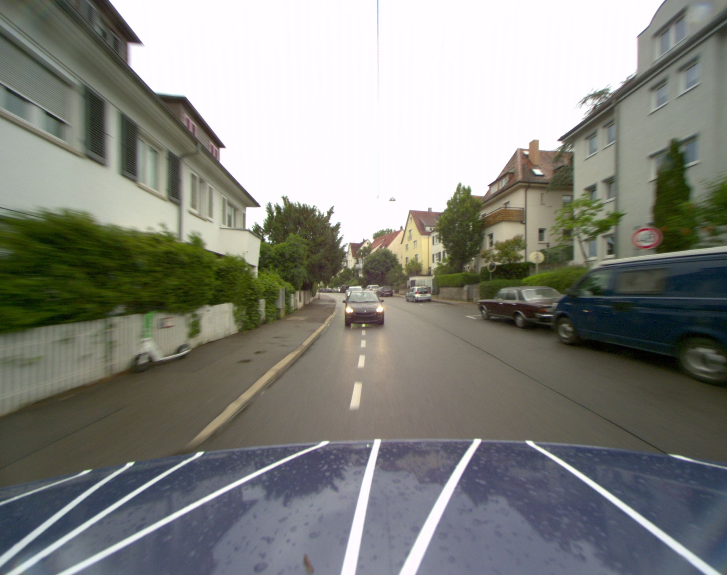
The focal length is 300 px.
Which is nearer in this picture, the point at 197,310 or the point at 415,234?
the point at 197,310

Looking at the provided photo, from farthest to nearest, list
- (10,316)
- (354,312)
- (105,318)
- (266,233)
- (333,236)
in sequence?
(266,233) → (333,236) → (354,312) → (105,318) → (10,316)

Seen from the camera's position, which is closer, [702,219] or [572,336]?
[572,336]

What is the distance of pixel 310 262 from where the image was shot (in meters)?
22.7

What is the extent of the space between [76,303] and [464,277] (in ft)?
78.3

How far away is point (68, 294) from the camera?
4369 mm

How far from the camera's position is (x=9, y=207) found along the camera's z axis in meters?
5.23

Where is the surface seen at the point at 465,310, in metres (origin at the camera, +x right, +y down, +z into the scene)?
(6.21, 1.38, 17.51)

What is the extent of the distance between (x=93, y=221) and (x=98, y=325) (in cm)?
326

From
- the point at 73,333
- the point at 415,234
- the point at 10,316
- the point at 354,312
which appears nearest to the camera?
the point at 10,316

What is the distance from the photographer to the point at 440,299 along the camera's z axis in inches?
1077

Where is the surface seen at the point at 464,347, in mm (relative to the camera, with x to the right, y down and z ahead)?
(2783, 1643, 7940)

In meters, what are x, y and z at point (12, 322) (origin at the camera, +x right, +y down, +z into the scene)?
(-4.24, 0.43, 3.81)

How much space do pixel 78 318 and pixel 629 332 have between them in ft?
30.0

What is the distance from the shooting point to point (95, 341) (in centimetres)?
492

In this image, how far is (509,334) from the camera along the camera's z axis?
31.1 ft

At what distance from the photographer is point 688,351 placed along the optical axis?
4.34 m

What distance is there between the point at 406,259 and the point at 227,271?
57.0 m

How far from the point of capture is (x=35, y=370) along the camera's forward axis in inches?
160

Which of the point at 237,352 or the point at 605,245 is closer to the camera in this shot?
the point at 237,352

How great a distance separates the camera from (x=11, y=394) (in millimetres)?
3807

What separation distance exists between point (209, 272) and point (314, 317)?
8.70 metres

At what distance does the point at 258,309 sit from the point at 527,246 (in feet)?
61.5
